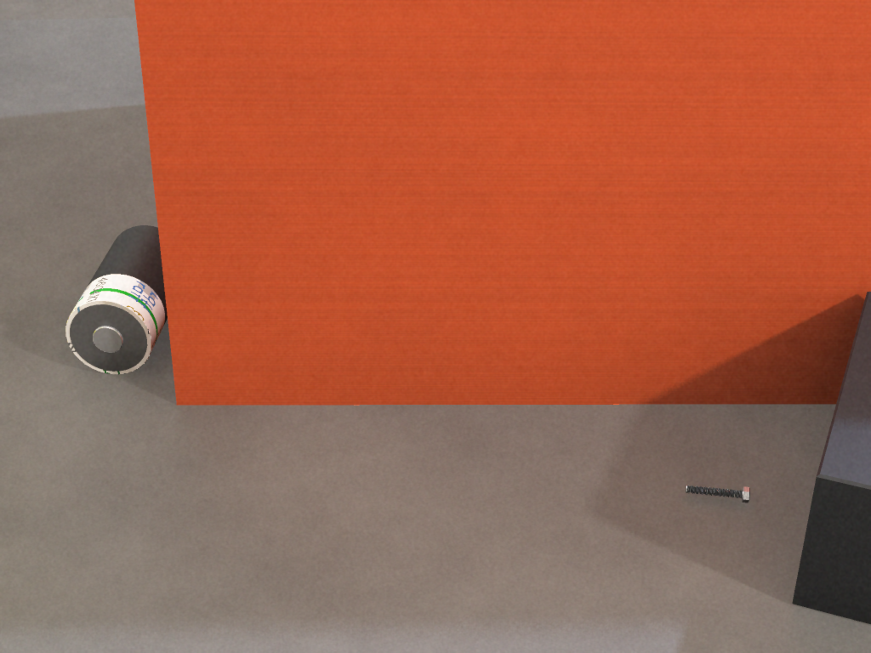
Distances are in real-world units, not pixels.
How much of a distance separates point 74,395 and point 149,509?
0.254ft

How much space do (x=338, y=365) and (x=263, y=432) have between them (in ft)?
0.119

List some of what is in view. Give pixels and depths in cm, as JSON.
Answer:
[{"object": "battery", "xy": [122, 305], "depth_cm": 52.2}]

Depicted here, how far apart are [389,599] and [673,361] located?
0.486 feet

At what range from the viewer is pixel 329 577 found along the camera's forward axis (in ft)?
1.452

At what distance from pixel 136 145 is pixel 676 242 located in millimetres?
334

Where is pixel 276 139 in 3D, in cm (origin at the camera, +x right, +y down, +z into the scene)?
(-5.3, -6.2, 46.7)

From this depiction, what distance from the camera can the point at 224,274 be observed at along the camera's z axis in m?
0.493

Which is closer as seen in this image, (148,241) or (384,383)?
(384,383)

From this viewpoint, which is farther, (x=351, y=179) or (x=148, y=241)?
(x=148, y=241)

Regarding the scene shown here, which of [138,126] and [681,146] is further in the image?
[138,126]

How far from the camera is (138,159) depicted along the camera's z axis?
27.73 inches

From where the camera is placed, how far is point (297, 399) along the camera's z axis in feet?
1.712

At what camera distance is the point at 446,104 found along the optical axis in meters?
0.461

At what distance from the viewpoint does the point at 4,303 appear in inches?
22.98

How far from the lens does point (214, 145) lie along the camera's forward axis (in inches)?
18.42

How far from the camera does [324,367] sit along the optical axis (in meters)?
0.515

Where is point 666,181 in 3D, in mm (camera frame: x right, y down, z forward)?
(78, -49, 478)
